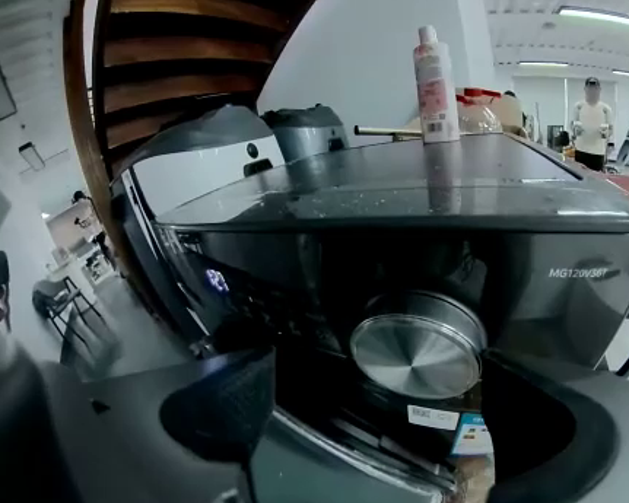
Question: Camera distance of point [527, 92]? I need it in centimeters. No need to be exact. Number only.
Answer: 296

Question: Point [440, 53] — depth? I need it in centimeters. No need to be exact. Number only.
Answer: 25

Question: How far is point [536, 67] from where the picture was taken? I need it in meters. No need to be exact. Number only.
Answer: 2.40

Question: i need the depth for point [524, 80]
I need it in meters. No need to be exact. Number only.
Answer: 2.85

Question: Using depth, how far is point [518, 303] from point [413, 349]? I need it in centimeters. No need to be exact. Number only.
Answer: 5

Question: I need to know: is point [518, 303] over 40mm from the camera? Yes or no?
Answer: yes

